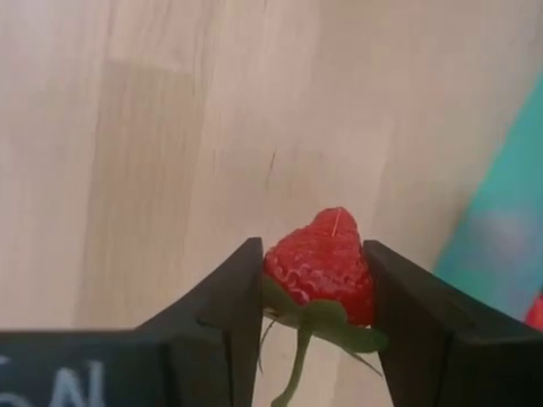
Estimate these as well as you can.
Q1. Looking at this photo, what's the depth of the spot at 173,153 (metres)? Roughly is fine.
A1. Roughly 0.16 m.

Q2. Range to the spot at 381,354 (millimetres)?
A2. Maybe 88 mm.

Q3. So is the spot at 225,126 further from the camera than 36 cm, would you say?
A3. Nope

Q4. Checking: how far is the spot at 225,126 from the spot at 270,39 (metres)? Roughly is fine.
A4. Estimated: 0.04 m.

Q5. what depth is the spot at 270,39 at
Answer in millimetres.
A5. Close to 161 mm.

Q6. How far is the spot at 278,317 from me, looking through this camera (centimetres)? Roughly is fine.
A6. About 9 cm from the camera.

